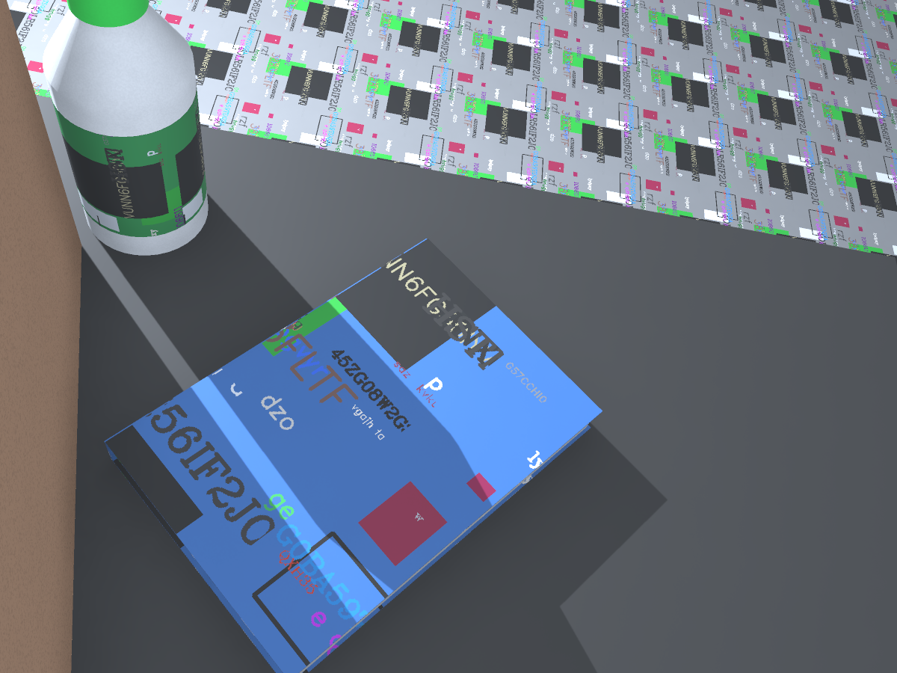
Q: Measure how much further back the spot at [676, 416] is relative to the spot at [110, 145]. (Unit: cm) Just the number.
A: 7.0
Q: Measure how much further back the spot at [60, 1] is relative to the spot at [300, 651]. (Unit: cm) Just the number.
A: 120.1
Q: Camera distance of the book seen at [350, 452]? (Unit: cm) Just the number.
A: 37.7
